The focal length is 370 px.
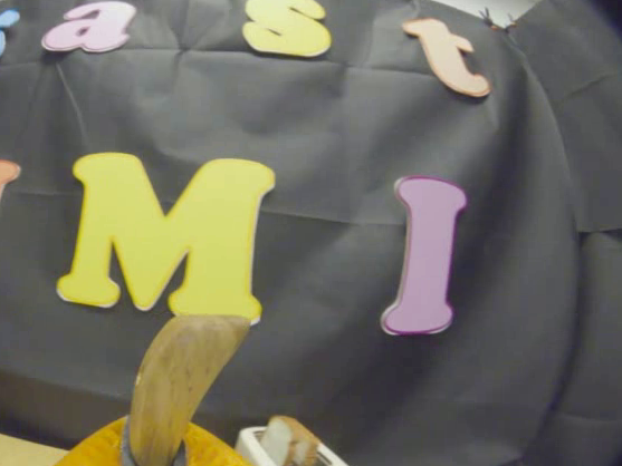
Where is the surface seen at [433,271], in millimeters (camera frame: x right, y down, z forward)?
(227, 65, 636)

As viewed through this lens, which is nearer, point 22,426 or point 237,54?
point 22,426

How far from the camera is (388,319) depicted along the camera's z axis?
1.978 feet

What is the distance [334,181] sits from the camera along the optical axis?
0.65 m

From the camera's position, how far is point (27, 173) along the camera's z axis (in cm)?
55.4

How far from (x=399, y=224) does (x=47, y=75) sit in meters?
0.82

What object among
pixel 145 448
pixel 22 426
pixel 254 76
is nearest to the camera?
pixel 145 448

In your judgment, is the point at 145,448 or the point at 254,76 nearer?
the point at 145,448

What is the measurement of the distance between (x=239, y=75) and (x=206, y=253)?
421 millimetres

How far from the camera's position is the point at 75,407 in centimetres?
46.5

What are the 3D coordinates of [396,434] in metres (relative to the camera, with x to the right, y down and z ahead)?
(0.215, 0.413, 0.617)

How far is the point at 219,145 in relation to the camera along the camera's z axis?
2.070 ft

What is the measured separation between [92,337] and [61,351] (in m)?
0.07

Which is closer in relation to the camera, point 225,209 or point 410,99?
point 225,209

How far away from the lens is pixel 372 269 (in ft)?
2.02

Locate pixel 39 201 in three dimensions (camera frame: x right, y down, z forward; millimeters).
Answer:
(-486, -86, 544)

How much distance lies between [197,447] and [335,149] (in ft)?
2.07

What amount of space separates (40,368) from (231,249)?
1.361ft

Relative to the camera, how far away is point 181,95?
2.136ft

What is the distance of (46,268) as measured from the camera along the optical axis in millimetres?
513

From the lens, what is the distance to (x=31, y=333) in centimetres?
47.3

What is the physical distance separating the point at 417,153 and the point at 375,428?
581mm

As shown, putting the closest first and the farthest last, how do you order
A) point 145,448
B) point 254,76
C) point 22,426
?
point 145,448
point 22,426
point 254,76
